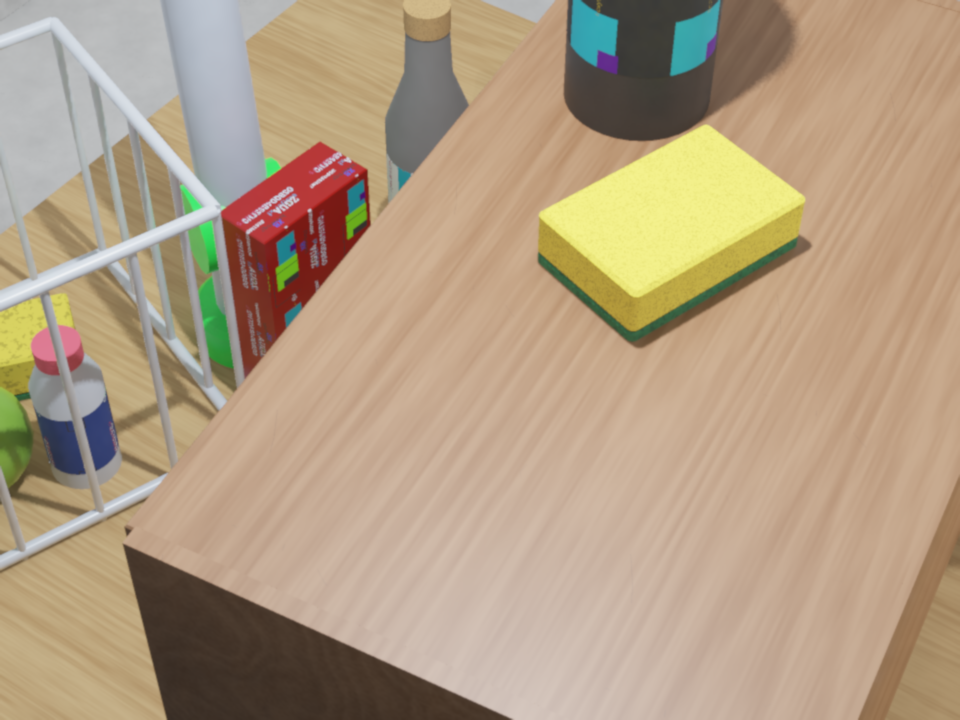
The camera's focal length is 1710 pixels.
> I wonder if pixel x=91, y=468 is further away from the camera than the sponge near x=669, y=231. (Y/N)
Y
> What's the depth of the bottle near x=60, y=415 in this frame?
about 105.0cm
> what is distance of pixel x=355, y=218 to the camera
about 107.3cm
